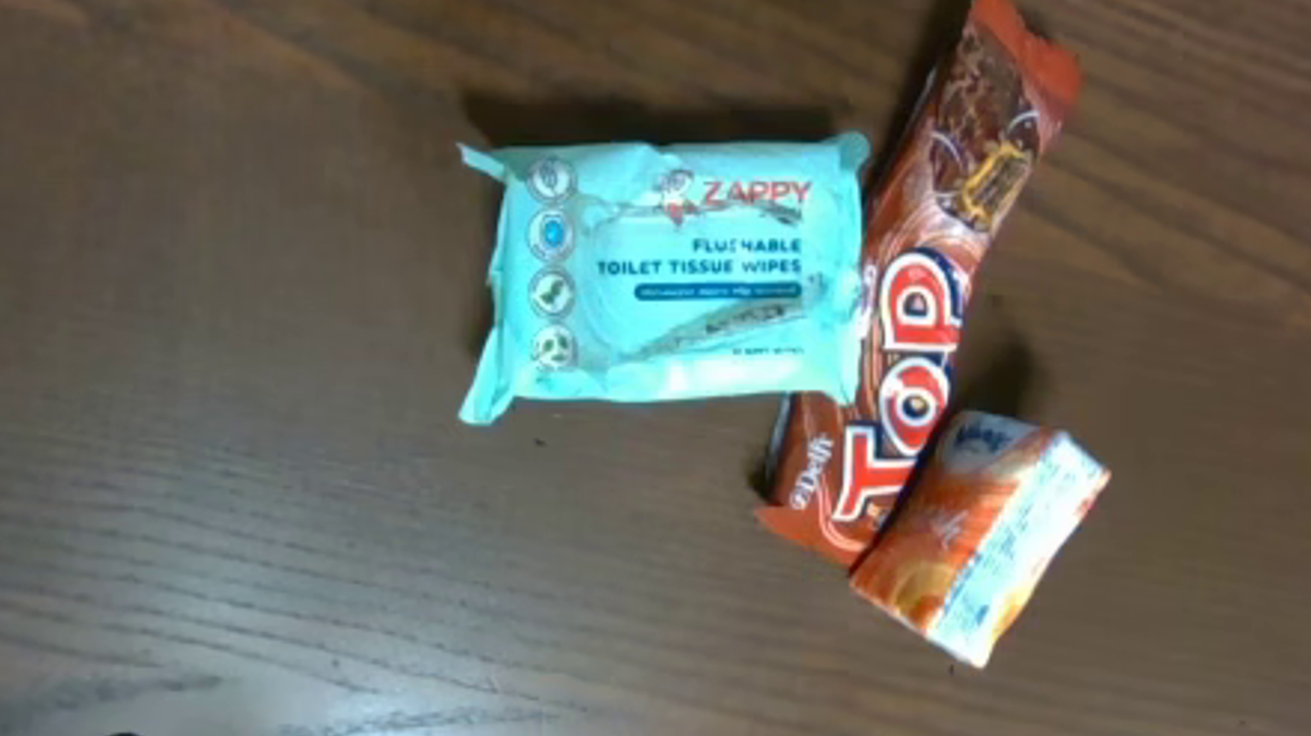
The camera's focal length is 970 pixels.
Which way must the small orange packet near x=1011, y=481 move to reach the teal wipes pack near x=674, y=257, left or right?
Answer: left
Given a 100 millimetres finger opening, is the small orange packet near x=1011, y=481 narrow enough?
Answer: yes
The small orange packet near x=1011, y=481 stays where it is. Does the teal wipes pack near x=674, y=257 need to move up or down in the image to get there?
Answer: down
